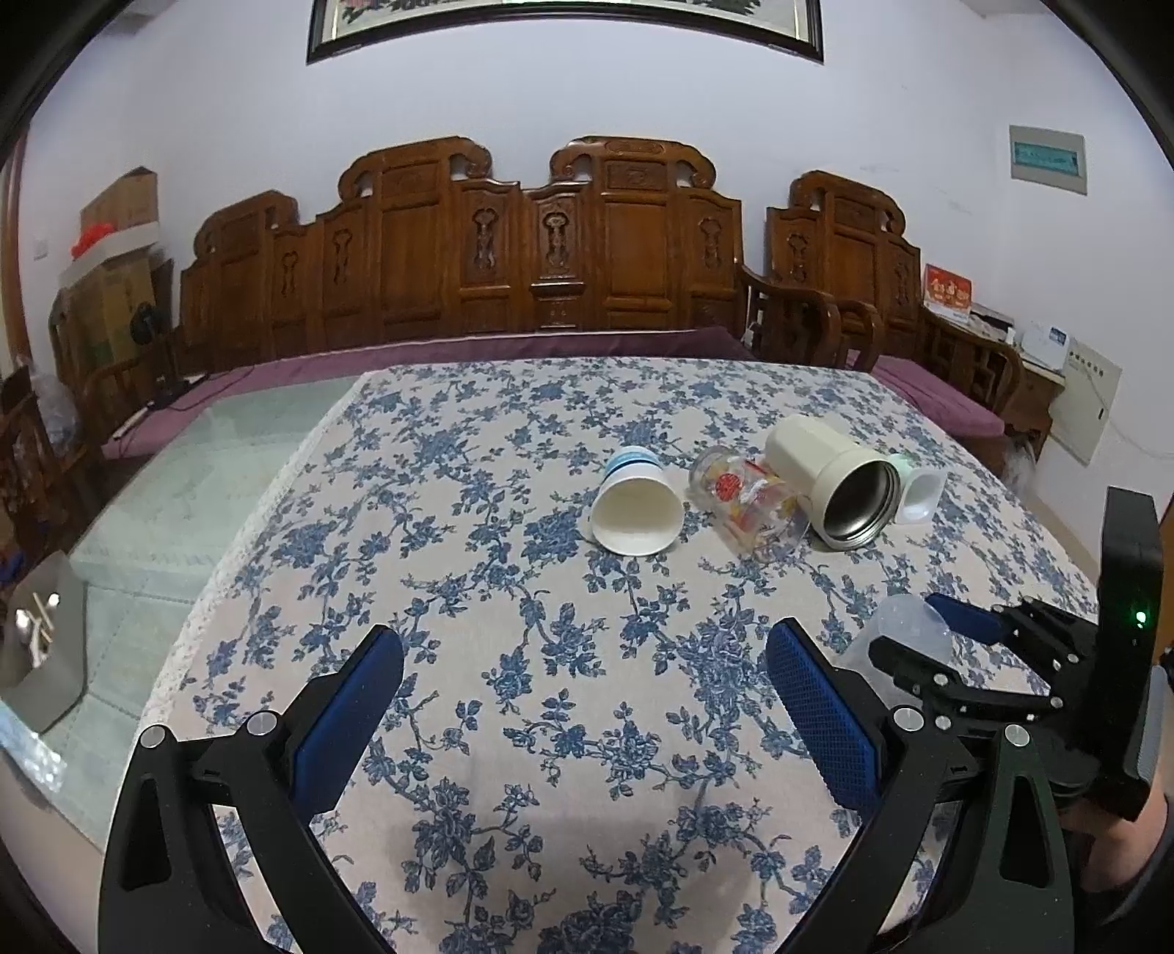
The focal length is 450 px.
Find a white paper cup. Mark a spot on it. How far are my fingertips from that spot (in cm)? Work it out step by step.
Where the fingertips would meet: pixel (585, 616), depth ≈ 13.1 cm
White paper cup: pixel (637, 514), depth ≈ 34.6 cm
Ahead = object depth - fingertip depth = 34.6 - 13.1 = 21.5 cm
Right of the fingertips ≈ 4.0 cm
Down from the fingertips ≈ -2.2 cm
Total distance = sqrt(ahead^2 + right^2 + down^2) = sqrt(21.5^2 + 4.0^2 + (-2.2)^2) = 22.0 cm
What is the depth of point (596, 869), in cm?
16.7
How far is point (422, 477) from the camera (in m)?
0.446
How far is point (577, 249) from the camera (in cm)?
122.9
